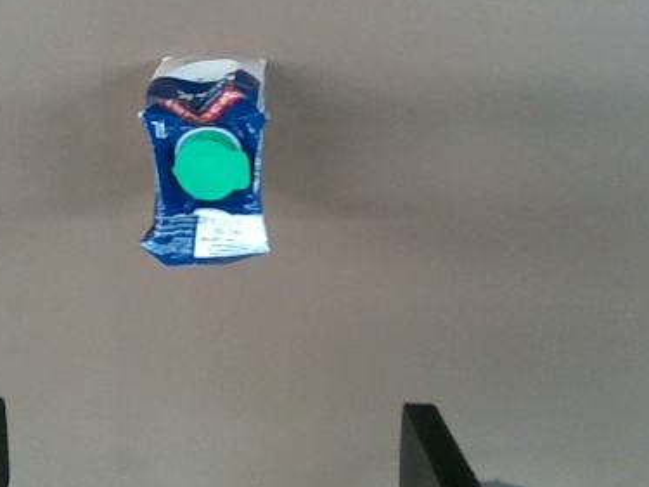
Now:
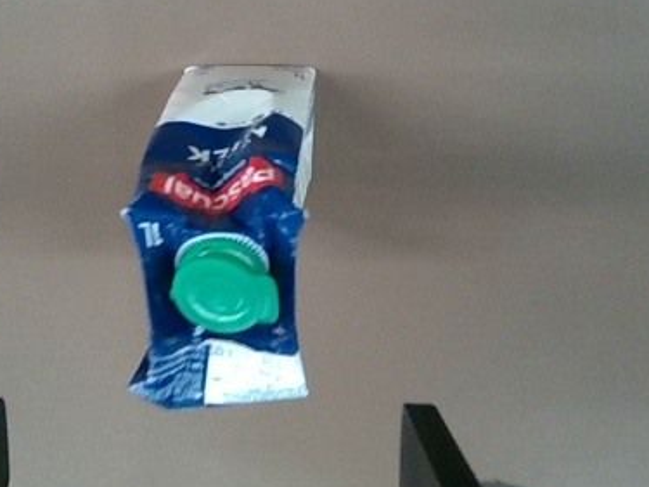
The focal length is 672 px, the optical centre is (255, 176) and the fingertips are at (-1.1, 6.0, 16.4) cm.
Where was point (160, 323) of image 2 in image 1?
[165, 193]
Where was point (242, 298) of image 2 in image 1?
[223, 171]
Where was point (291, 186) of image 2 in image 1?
[255, 101]
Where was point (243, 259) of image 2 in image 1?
[223, 142]
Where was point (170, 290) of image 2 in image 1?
[172, 168]
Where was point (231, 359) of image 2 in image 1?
[213, 224]
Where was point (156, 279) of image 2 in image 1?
[163, 162]
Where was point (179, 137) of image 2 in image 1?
[169, 86]
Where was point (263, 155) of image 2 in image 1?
[235, 86]
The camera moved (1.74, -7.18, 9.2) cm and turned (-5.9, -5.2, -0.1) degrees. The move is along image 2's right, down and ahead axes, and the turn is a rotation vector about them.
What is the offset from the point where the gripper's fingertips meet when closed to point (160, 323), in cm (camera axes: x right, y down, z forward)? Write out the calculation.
Same point in image 1: (165, 193)
Lens distortion: small
With the camera's turn undone = (165, 193) rotated by (5.9, 5.2, 0.1) degrees = (226, 124)
Shift in y = 124 − 323 = -199 px
Pixels from centre = 124 − 176 = -52 px
Depth = (focal length × move down − pixels from centre × move ahead) ÷ shift = (672 × (-7.18) − (-52) × 9.2) ÷ (-199) = (-4824.96 − (-478.4)) ÷ (-199) = -4346.56 ÷ (-199) = 21.8 cm
Right of the camera = (x − centre x) × depth ÷ focal length = (160 − 255) × 21.8 ÷ 672 = -3.1 cm
Down from the camera = (y − centre y) × depth ÷ focal length = (323 − 176) × 21.8 ÷ 672 = 4.8 cm
Offset = (right, down, depth) − fingertips = (-3.1, 4.8, 21.8) − (-1.1, 6.0, 16.4) = (-2.0, -1.2, 5.4) cm
Between the fingers? no
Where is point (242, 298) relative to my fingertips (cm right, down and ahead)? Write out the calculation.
Same point in image 1: (223, 171)
Lens distortion: small
With the camera's turn undone = (223, 171) rotated by (5.9, 5.2, 0.1) degrees = (284, 101)
Shift in y = 101 − 298 = -197 px
Pixels from centre = 101 − 176 = -75 px
Depth = (focal length × move down − pixels from centre × move ahead) ÷ shift = (672 × (-7.18) − (-75) × 9.2) ÷ (-197) = (-4824.96 − (-690)) ÷ (-197) = -4134.96 ÷ (-197) = 21.0 cm
Right of the camera = (x − centre x) × depth ÷ focal length = (242 − 255) × 21.0 ÷ 672 = -0.4 cm
Down from the camera = (y − centre y) × depth ÷ focal length = (298 − 176) × 21.0 ÷ 672 = 3.8 cm
Offset = (right, down, depth) − fingertips = (-0.4, 3.8, 21.0) − (-1.1, 6.0, 16.4) = (0.7, -2.2, 4.6) cm
Between the fingers? no
